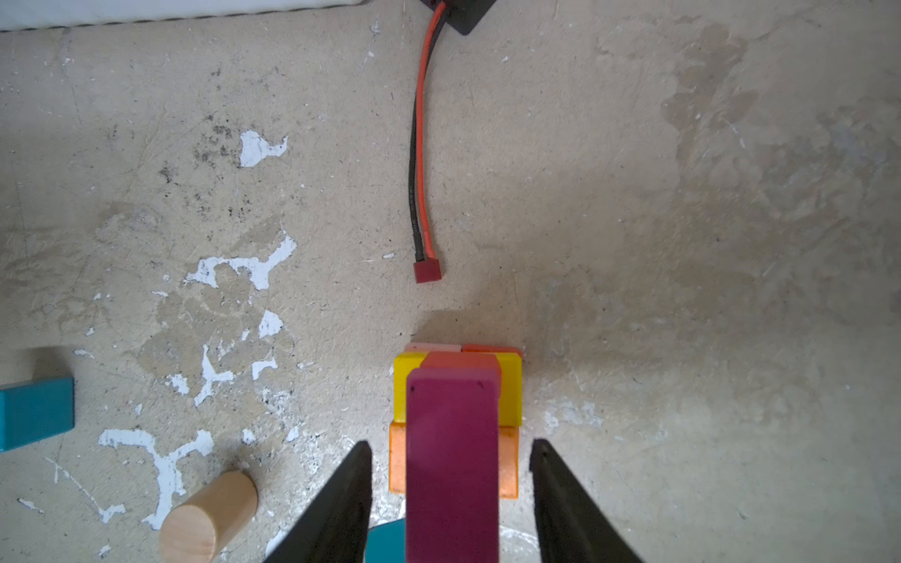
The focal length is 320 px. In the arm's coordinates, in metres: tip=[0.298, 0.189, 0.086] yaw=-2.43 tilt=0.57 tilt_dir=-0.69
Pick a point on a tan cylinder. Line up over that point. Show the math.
Tan cylinder: pixel (208, 521)
Going straight down, the gripper lands at: (447, 457)
Error right in the image ≈ -0.120 m
Error up in the image ≈ -0.051 m
Image right, in the arm's axes = (cos(yaw), sin(yaw)) = (cos(-2.43), sin(-2.43)) = (-0.757, -0.653)
Image up, in the arm's axes = (-sin(yaw), cos(yaw)) = (0.653, -0.757)
Move = error right · image right + error up · image up = -0.120 · (-0.757, -0.653) + (-0.051) · (0.653, -0.757) = (0.058, 0.117) m
Target = tip + move = (0.298, 0.189) + (0.058, 0.117) = (0.356, 0.306) m
Length of the move = √(0.058² + 0.117²) = 0.131 m
Lined up before the move (within 0.02 m)? 0.131 ≥ 0.02, so no
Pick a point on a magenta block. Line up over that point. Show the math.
Magenta block: pixel (452, 395)
Going straight down, the gripper lands at: (447, 457)
Error right in the image ≈ 0.002 m
Error up in the image ≈ 0.017 m
Image right, in the arm's axes = (cos(yaw), sin(yaw)) = (cos(-2.43), sin(-2.43)) = (-0.757, -0.653)
Image up, in the arm's axes = (-sin(yaw), cos(yaw)) = (0.653, -0.757)
Move = error right · image right + error up · image up = 0.002 · (-0.757, -0.653) + 0.017 · (0.653, -0.757) = (0.010, -0.014) m
Target = tip + move = (0.298, 0.189) + (0.010, -0.014) = (0.308, 0.175) m
Length of the move = √(0.010² + (-0.014)²) = 0.017 m
Lined up before the move (within 0.02 m)? 0.017 < 0.02, so yes
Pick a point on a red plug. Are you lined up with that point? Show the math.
Red plug: pixel (427, 268)
Going straight down, the gripper lands at: (447, 457)
Error right in the image ≈ -0.016 m
Error up in the image ≈ 0.063 m
Image right, in the arm's axes = (cos(yaw), sin(yaw)) = (cos(-2.43), sin(-2.43)) = (-0.757, -0.653)
Image up, in the arm's axes = (-sin(yaw), cos(yaw)) = (0.653, -0.757)
Move = error right · image right + error up · image up = -0.016 · (-0.757, -0.653) + 0.063 · (0.653, -0.757) = (0.053, -0.037) m
Target = tip + move = (0.298, 0.189) + (0.053, -0.037) = (0.351, 0.152) m
Length of the move = √(0.053² + (-0.037)²) = 0.065 m
Lined up (within 0.02 m)? 0.065 ≥ 0.02, so no
